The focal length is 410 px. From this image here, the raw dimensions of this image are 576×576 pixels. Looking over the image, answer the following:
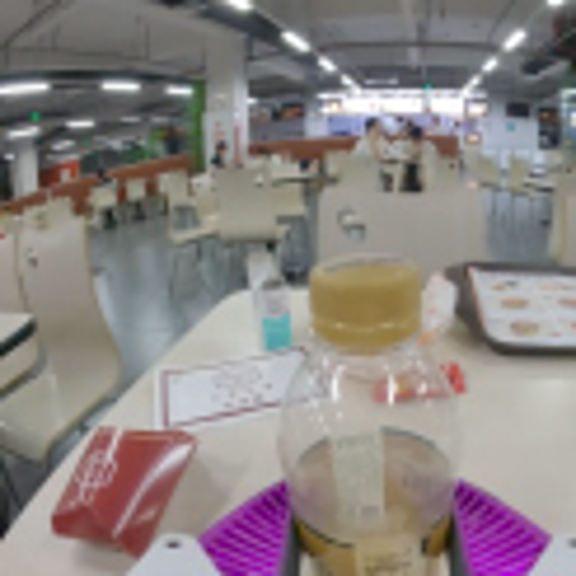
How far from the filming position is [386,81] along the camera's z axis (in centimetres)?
683.7

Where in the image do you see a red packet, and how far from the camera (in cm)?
[124, 489], 23.3 cm

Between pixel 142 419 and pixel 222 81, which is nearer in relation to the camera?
pixel 142 419

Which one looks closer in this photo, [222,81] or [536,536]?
[536,536]

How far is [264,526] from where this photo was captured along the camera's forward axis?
0.103m

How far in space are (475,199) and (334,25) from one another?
635.2 centimetres

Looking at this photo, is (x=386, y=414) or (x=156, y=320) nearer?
(x=386, y=414)

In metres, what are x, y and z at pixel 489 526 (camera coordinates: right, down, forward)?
(0.053, 0.067, 0.090)

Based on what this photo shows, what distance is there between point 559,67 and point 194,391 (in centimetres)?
816.9

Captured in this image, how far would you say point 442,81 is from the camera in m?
6.543

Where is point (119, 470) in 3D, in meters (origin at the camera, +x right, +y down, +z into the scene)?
(-0.124, 0.120, 0.246)

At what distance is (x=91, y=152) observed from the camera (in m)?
7.022

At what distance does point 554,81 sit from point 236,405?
8254 mm

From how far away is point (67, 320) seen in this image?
3.263 ft

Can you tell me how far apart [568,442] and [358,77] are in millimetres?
7930

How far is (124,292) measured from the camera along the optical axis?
3213 millimetres

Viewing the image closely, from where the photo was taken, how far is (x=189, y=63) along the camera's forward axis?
6652 mm

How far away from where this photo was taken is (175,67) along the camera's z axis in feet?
22.122

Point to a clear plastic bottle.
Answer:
(372, 437)
